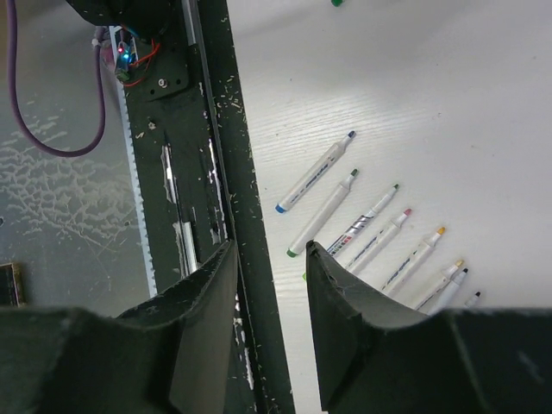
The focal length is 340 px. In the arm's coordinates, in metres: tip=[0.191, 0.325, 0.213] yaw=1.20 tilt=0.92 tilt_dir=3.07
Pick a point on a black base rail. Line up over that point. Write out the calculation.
Black base rail: pixel (216, 172)
Where the gripper would land: (346, 219)
Gap right in the image ≈ -0.150 m
Gap up in the image ≈ 0.051 m
Image right, in the arm's axes = (cos(yaw), sin(yaw)) = (cos(1.20), sin(1.20)) = (0.362, 0.932)
Image up, in the arm's axes = (-sin(yaw), cos(yaw)) = (-0.932, 0.362)
Move = gap right × image right + gap up × image up = -0.150 × (0.362, 0.932) + 0.051 × (-0.932, 0.362) = (-0.102, -0.121) m
New position = tip + move = (0.191, 0.325) + (-0.102, -0.121) = (0.089, 0.204) m
Distance to move = √((-0.102)² + (-0.121)²) = 0.158 m
Already lined up (within 0.02 m)? 0.158 ≥ 0.02, so no
